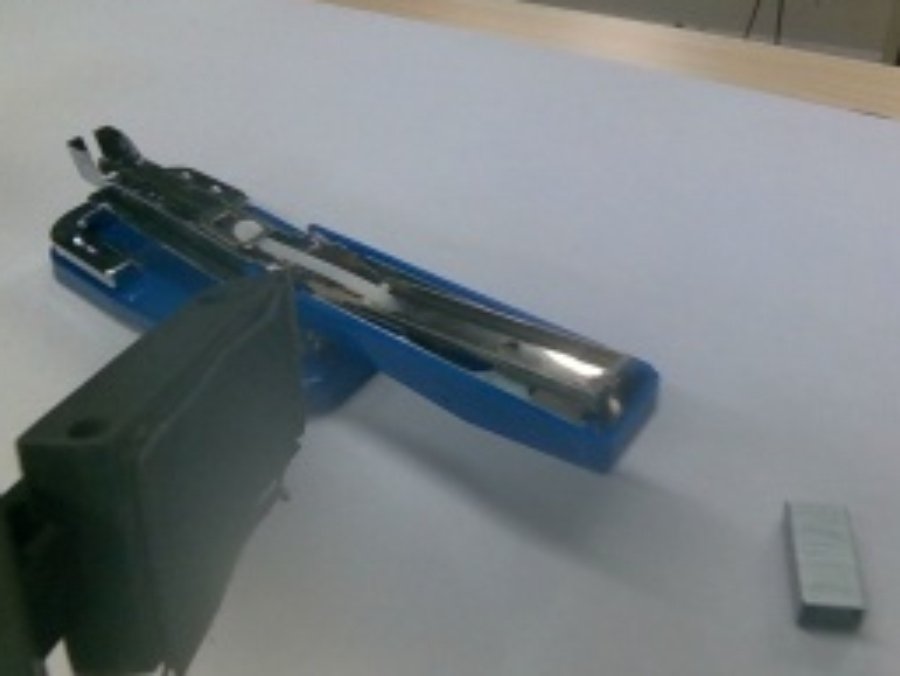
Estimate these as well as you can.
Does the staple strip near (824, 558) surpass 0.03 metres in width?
Nope
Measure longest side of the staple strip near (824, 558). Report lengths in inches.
1.0
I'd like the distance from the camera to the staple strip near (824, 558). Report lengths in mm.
158
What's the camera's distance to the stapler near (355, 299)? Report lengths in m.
0.190
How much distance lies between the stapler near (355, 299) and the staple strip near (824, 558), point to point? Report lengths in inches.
4.8
